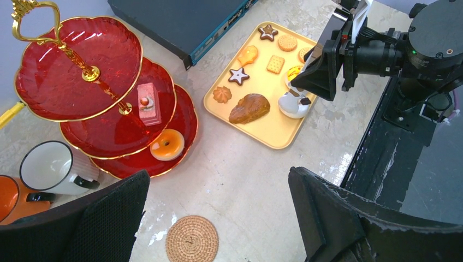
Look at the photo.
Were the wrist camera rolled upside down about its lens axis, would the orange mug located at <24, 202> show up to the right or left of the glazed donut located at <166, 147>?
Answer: right
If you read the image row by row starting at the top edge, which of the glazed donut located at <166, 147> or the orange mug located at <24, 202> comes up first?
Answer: the glazed donut
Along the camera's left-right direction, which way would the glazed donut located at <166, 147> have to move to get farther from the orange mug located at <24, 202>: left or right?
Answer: right
